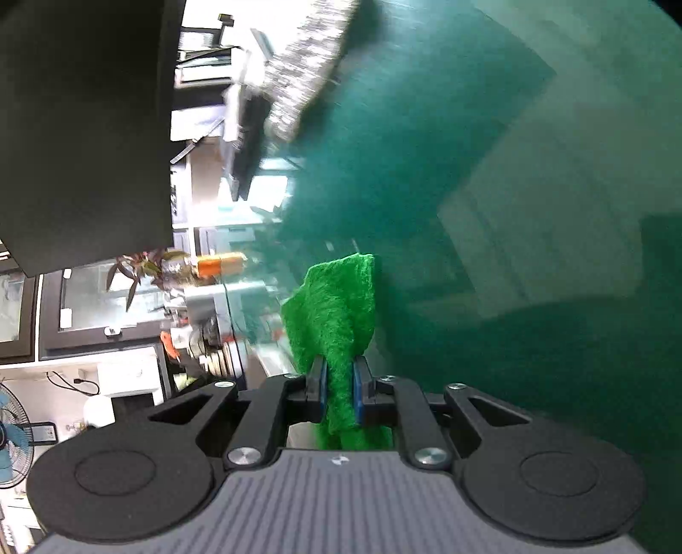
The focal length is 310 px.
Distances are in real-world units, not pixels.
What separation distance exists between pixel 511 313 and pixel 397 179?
0.084 metres

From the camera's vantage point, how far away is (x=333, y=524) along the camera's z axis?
4.0cm

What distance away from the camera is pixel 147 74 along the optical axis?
244mm

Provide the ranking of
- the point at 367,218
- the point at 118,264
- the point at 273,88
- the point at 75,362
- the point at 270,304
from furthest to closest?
the point at 75,362
the point at 118,264
the point at 270,304
the point at 273,88
the point at 367,218

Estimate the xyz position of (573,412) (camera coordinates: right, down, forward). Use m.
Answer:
(0.082, 0.043, 0.080)

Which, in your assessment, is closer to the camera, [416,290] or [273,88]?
[416,290]

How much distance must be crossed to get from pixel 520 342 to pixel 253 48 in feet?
1.356

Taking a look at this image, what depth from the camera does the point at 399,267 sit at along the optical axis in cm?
15.7

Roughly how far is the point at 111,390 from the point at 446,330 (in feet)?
3.730

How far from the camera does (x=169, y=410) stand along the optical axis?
0.226 feet

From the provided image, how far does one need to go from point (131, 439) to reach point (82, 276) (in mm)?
1614

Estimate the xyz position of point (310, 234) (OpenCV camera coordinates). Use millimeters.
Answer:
(-18, -41, 242)

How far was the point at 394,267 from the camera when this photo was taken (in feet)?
0.528

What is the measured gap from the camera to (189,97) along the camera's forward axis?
0.363 m

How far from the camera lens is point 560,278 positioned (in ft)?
0.275

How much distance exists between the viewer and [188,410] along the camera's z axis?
2.91 inches

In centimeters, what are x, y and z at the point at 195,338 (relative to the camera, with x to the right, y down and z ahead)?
(-31.7, 11.5, 67.3)

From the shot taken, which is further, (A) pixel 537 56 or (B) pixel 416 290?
(B) pixel 416 290

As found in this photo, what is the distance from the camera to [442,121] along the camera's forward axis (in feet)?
0.382

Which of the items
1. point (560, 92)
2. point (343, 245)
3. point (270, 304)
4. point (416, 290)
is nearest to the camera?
point (560, 92)

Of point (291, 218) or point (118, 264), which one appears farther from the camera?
point (118, 264)

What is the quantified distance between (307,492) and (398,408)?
0.038 m

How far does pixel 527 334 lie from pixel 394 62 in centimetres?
14.2
